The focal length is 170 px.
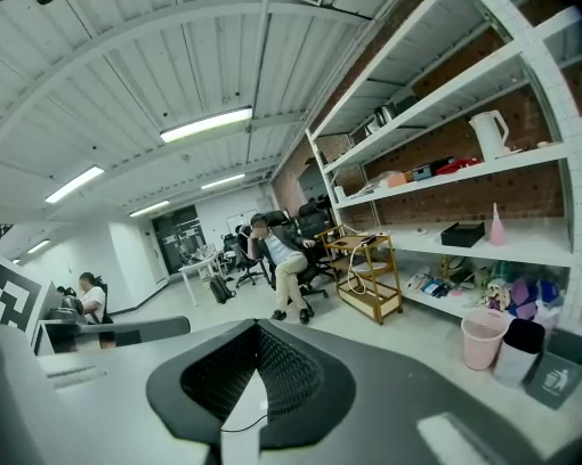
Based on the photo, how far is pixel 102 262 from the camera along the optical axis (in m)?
2.65

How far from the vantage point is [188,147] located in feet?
7.53

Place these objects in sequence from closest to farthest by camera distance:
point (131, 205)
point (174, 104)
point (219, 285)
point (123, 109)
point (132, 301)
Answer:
1. point (123, 109)
2. point (174, 104)
3. point (219, 285)
4. point (132, 301)
5. point (131, 205)

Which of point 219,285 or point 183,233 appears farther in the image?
point 183,233

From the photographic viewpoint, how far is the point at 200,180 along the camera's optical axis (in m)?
4.08

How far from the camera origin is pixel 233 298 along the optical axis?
268.5 centimetres

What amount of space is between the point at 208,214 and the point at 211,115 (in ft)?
11.14

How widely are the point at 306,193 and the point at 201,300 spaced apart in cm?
281.3

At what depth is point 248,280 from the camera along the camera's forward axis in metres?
3.40

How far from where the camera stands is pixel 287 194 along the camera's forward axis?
5.12 metres

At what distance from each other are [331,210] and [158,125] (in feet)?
9.12

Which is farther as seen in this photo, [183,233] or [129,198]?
[183,233]

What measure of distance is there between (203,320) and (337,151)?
3.13 m

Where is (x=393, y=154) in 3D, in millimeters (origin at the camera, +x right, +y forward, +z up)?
(1083, 1654, 807)

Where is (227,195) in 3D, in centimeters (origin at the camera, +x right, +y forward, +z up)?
(-184.3, 481.4, 111.6)

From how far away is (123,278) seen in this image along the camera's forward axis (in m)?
2.86

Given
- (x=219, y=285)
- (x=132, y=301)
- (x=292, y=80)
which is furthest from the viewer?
(x=132, y=301)

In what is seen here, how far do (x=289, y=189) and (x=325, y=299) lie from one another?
3547 millimetres

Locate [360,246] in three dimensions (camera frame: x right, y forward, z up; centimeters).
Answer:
(51.2, 126.6, -10.2)

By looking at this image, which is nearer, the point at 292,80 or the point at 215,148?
the point at 292,80

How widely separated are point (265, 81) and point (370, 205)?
2.11m

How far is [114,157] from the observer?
5.672 feet

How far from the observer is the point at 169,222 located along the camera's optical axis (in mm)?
4352
